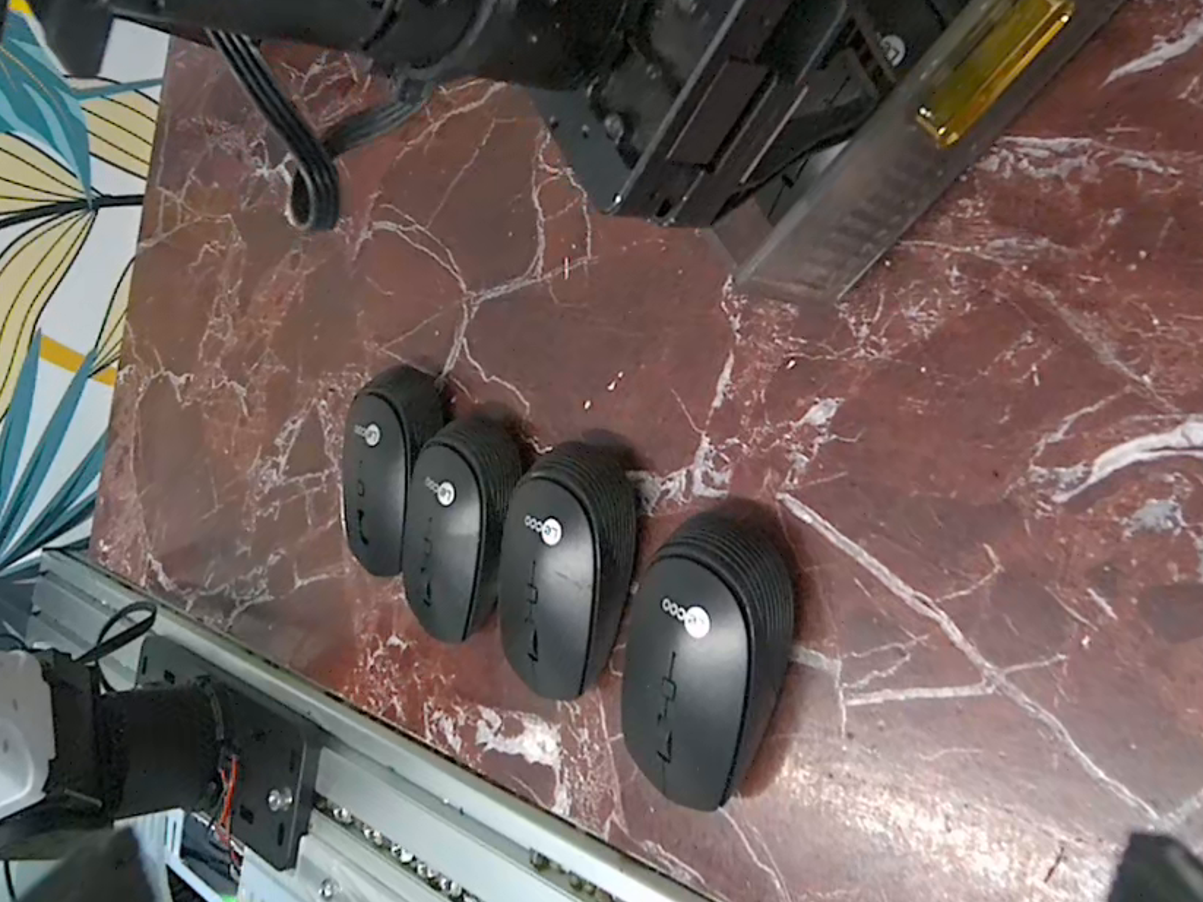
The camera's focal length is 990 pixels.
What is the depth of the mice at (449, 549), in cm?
43.1
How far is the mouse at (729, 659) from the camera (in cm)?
35.2
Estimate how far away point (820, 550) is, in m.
0.353
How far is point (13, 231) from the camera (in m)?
0.772
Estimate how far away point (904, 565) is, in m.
0.332
